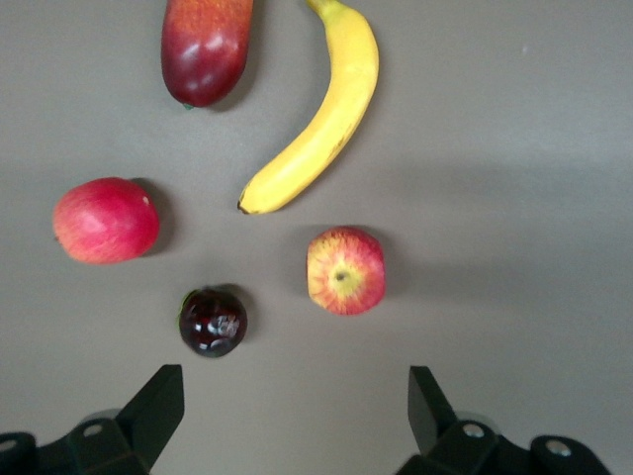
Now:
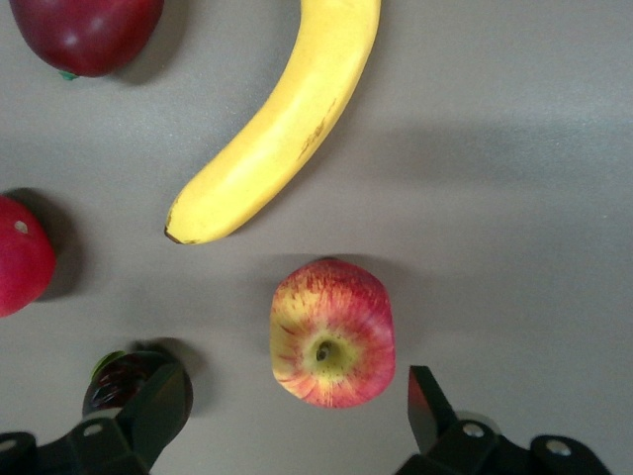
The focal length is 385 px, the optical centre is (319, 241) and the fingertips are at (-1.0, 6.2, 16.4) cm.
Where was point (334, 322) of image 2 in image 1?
[348, 256]
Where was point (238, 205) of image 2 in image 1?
[289, 187]
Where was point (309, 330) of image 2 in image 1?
[333, 260]
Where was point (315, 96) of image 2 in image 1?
[338, 122]
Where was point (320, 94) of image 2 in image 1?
[342, 121]
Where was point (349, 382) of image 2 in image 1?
[356, 295]
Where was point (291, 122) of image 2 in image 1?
[324, 137]
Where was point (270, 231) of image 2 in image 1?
[304, 208]
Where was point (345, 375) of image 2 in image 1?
[354, 291]
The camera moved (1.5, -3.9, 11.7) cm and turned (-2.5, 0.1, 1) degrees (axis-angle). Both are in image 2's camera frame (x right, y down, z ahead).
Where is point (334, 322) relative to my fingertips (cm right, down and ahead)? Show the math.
In image 1: (348, 256)
Lens distortion: small
Without the rotation = (348, 256) rotated by (2.5, -0.1, -1) degrees = (347, 239)
Disparity in y = 239 - 322 = -83 px
Pixels from centre = 239 - 241 = -2 px
Depth = (focal length * move down - pixels from centre * move ahead) / disparity = (385 * (-3.9) - (-2) * 11.7) / (-83) = (-1501.5 - (-23.4)) / (-83) = -1478.1 / (-83) = 17.8 cm
Right of the camera = (x - centre x) * depth / focal length = (334 - 319) * 17.8 / 385 = 0.7 cm
Down from the camera = (y - centre y) * depth / focal length = (322 - 241) * 17.8 / 385 = 3.7 cm
Offset = (right, down, depth) - fingertips = (0.7, 3.7, 17.8) - (-1.0, 6.2, 16.4) = (1.7, -2.5, 1.4) cm
Between the fingers? no
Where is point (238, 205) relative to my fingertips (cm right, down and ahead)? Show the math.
In image 1: (289, 187)
Lens distortion: small
Without the rotation = (289, 187) rotated by (2.5, -0.1, -1) degrees = (287, 170)
Disparity in x = 287 - 238 = 49 px
Pixels from centre = 287 - 319 = -32 px
Depth = (focal length * move right - pixels from centre * move ahead) / disparity = (385 * 1.5 - (-32) * 11.7) / 49 = (577.5 - (-374.4)) / 49 = 951.9 / 49 = 19.4 cm
Right of the camera = (x - centre x) * depth / focal length = (238 - 319) * 19.4 / 385 = -4.1 cm
Down from the camera = (y - centre y) * depth / focal length = (205 - 241) * 19.4 / 385 = -1.8 cm
Offset = (right, down, depth) - fingertips = (-4.1, -1.8, 19.4) - (-1.0, 6.2, 16.4) = (-3.1, -8.0, 3.0) cm
Between the fingers? no
